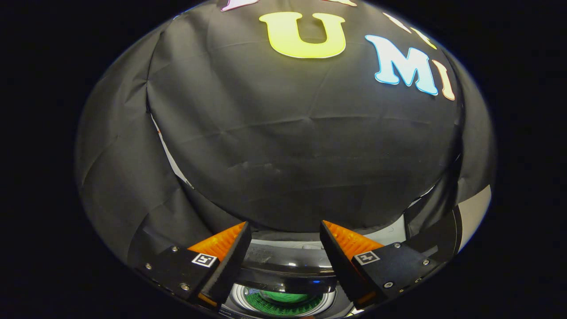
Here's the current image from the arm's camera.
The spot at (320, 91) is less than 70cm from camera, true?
yes

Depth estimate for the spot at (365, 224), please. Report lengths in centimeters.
Roughly 75.3cm.

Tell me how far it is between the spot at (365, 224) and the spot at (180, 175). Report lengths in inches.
They're about 41.8in apart.

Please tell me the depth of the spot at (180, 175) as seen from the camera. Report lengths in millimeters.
I'd estimate 509mm.

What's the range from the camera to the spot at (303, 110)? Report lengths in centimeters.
About 48.4cm from the camera.

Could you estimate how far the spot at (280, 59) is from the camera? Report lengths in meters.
That's 0.363m.

